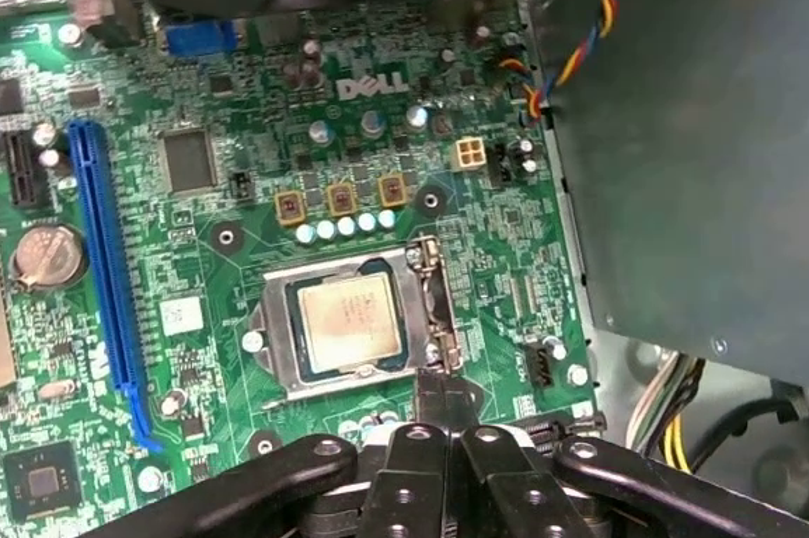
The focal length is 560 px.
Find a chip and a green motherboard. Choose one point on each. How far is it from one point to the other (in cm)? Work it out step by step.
Chip: pixel (188, 163), depth ≈ 19.6 cm
Green motherboard: pixel (260, 168), depth ≈ 20.1 cm
Difference across the image ≈ 2.4 cm
Depth difference = 20.1 − 19.6 = 0.5 cm
Distance = √(difference across the image² + depth difference²) = √(2.4² + 0.5²) = 2.5 cm
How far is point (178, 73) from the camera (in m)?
0.198
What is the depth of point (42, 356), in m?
0.186
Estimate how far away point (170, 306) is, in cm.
19.3
